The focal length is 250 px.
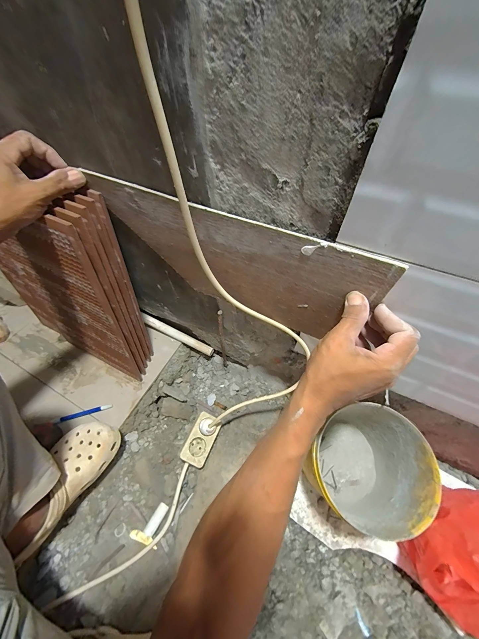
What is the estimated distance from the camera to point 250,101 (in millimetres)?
190

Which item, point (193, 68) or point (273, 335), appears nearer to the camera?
point (193, 68)

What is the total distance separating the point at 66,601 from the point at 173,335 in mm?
525

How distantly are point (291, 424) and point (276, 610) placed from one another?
50.6 cm

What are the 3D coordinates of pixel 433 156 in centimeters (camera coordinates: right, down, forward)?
(12.5, -10.5, 15.9)

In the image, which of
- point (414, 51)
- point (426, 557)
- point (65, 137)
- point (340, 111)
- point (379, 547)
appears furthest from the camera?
point (379, 547)

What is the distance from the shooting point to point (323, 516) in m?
0.511

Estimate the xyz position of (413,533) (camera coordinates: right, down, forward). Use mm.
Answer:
(251, 308, 357)

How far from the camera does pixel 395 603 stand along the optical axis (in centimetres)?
46.9

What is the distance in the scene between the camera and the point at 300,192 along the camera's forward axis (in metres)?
0.230

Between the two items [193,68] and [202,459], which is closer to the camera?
[193,68]

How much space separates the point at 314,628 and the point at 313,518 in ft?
0.567

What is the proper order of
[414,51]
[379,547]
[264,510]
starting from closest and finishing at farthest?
[414,51] < [264,510] < [379,547]

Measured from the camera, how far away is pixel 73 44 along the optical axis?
21.5 centimetres

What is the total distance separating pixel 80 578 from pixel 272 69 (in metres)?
0.787

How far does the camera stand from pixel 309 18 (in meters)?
0.146

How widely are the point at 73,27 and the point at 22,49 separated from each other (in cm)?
7.3

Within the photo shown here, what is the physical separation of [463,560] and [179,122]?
0.653m

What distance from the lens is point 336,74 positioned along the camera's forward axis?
159mm

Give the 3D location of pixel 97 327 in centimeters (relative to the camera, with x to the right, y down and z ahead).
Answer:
(-28.2, 1.6, 49.3)

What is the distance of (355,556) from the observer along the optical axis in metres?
0.487

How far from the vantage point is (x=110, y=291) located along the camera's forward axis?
1.378ft

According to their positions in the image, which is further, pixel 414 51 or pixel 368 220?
pixel 368 220
